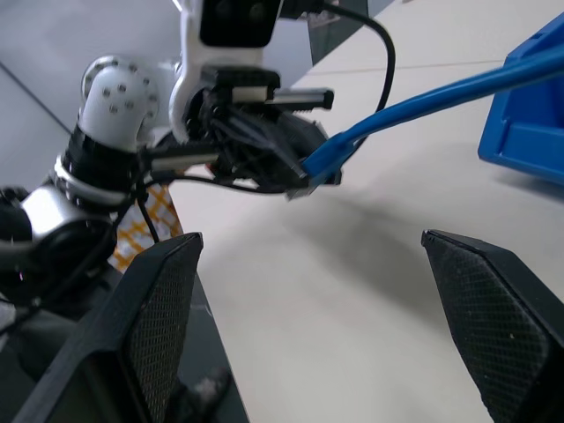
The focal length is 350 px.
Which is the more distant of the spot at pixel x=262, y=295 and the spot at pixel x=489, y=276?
The spot at pixel x=262, y=295
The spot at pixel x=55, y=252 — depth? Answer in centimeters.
27.6 centimeters
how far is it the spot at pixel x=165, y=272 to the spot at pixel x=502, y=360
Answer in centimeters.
7.0 centimeters
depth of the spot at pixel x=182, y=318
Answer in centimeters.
8.3 centimeters
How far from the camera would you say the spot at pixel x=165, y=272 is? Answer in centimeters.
7.3 centimeters
